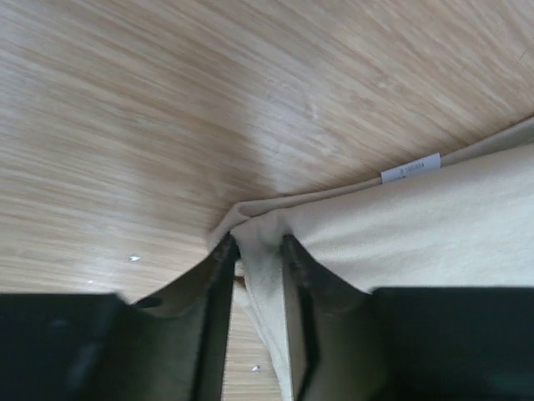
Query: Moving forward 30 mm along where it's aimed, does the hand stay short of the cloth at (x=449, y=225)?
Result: No.
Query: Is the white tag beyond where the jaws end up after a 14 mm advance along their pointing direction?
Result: Yes.
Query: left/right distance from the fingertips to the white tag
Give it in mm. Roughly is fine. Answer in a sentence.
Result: That's 82 mm to the right.
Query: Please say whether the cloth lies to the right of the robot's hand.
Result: Yes.
